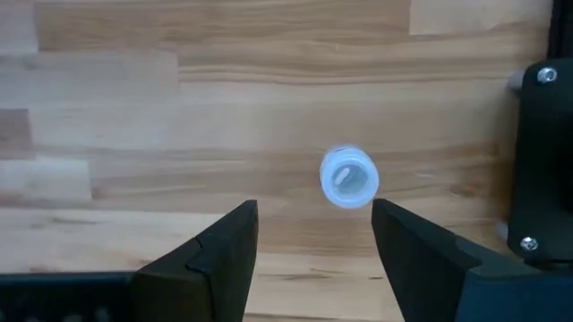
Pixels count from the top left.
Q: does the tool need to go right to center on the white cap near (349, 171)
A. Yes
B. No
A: A.
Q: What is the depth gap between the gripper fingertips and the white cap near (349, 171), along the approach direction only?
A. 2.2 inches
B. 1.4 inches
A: A.
